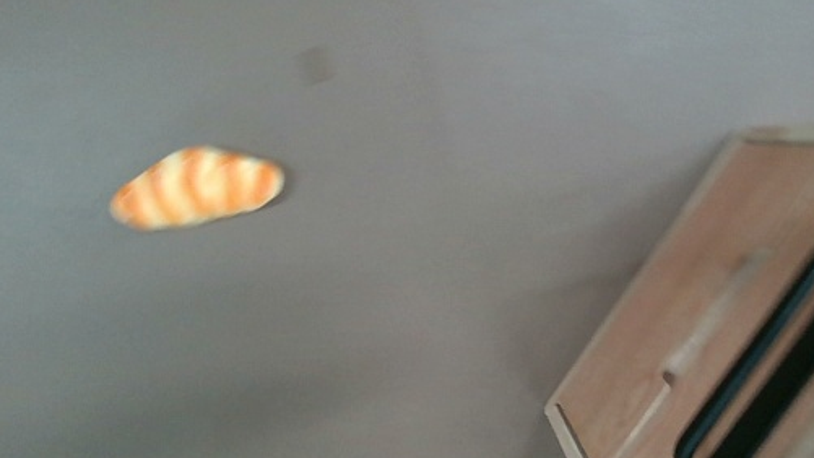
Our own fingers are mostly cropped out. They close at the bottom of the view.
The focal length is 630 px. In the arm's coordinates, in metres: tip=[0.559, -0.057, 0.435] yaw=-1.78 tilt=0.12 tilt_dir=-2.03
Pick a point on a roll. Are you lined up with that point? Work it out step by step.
Roll: pixel (199, 185)
Spot straight below the gripper: (417, 220)
Gap right in the image ≈ -0.184 m
Gap up in the image ≈ 0.038 m
Image right, in the arm's axes = (cos(yaw), sin(yaw)) = (cos(-1.78), sin(-1.78)) = (-0.208, -0.978)
Image up, in the arm's axes = (-sin(yaw), cos(yaw)) = (0.978, -0.208)
Move = gap right · image right + gap up · image up = -0.184 · (-0.208, -0.978) + 0.038 · (0.978, -0.208) = (0.075, 0.172) m
Target = tip + move = (0.559, -0.057) + (0.075, 0.172) = (0.634, 0.115) m
Length of the move = √(0.075² + 0.172²) = 0.188 m
Lined up (within 0.02 m)? 0.188 ≥ 0.02, so no
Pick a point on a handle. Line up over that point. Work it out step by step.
Handle: pixel (782, 366)
Spot straight below the gripper: (417, 220)
Gap right in the image ≈ 0.209 m
Gap up in the image ≈ -0.056 m
Image right, in the arm's axes = (cos(yaw), sin(yaw)) = (cos(-1.78), sin(-1.78)) = (-0.208, -0.978)
Image up, in the arm's axes = (-sin(yaw), cos(yaw)) = (0.978, -0.208)
Move = gap right · image right + gap up · image up = 0.209 · (-0.208, -0.978) + (-0.056) · (0.978, -0.208) = (-0.098, -0.193) m
Target = tip + move = (0.559, -0.057) + (-0.098, -0.193) = (0.461, -0.250) m
Length of the move = √((-0.098)² + (-0.193)²) = 0.216 m
Lined up to begin with (within 0.02 m)? 0.216 ≥ 0.02, so no
